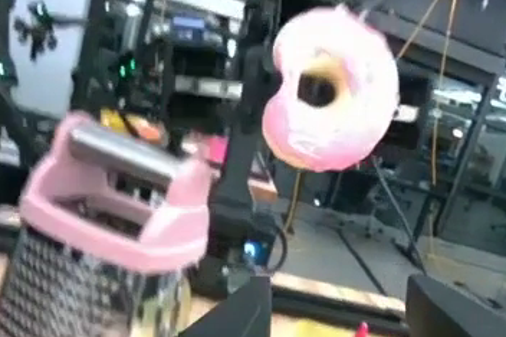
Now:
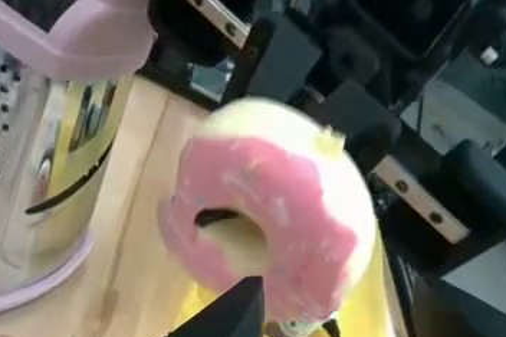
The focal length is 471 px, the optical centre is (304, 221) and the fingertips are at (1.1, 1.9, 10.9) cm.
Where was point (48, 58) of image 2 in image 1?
[140, 257]
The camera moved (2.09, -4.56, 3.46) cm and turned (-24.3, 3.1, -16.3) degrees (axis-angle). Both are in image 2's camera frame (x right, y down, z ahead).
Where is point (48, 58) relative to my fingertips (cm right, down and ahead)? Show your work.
In image 1: (140, 257)
Lens distortion: small
Corrected for the turn = (140, 257) rotated by (24.3, -3.1, 16.3) degrees = (122, -7)
Shift in x = 122 - 48 = 74 px
Pixels from centre = 122 - 304 = -182 px
Depth = (focal length × move right - pixels from centre × move ahead) / shift = (471 × 2.09 - (-182) × 3.46) / 74 = (984.39 - (-629.72)) / 74 = 1614.11 / 74 = 21.8 cm
Right of the camera ≈ -12.0 cm
Down from the camera ≈ -7.6 cm
From the fingertips = (right, down, depth) - fingertips = (-12.0, -7.6, 21.8) - (1.1, 1.9, 10.9) = (-13.1, -9.5, 10.9) cm
Would the fingertips close on that exact spot? no
